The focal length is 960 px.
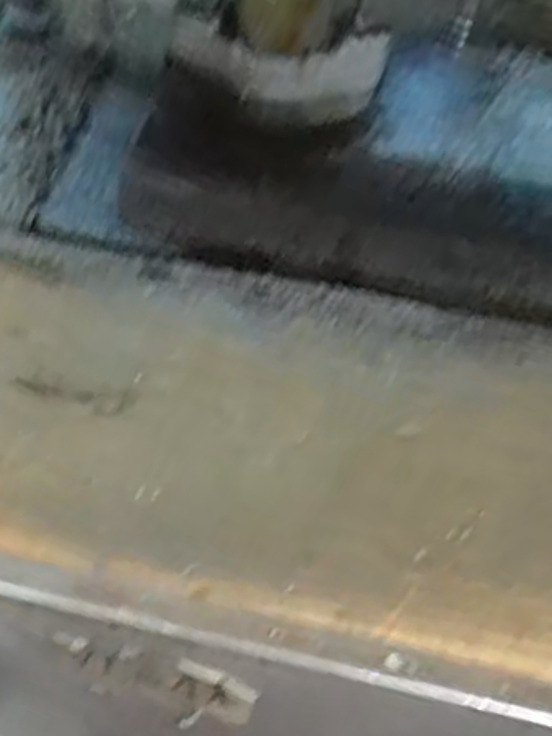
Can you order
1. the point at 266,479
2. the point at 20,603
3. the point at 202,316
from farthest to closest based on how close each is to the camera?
the point at 202,316 → the point at 266,479 → the point at 20,603

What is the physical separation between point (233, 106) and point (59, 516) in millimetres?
227

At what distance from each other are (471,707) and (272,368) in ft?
0.56

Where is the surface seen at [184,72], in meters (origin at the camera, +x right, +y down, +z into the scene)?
(-0.047, -0.140, 0.502)

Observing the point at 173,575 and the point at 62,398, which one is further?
the point at 62,398

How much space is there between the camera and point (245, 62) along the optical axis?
49.0 cm

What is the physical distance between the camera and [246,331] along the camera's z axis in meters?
0.45

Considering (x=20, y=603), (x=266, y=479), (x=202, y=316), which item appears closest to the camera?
(x=20, y=603)

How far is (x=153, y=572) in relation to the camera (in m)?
0.36

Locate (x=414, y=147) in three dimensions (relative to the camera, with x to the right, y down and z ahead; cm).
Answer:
(6.4, -10.2, 50.9)

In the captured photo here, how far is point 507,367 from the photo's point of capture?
0.45 m

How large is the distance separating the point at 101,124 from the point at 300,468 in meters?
0.29

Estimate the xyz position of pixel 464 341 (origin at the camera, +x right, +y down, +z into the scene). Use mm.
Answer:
(83, -9, 464)

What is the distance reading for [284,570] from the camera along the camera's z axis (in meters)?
0.37

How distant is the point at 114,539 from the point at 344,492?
0.10m

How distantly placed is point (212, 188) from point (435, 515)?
0.19 meters

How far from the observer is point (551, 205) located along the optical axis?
498mm

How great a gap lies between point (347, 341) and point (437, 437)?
0.06 m

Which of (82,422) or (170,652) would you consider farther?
(82,422)

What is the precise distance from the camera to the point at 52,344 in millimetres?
435

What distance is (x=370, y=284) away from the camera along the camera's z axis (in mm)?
489

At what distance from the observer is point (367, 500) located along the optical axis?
39.9 cm
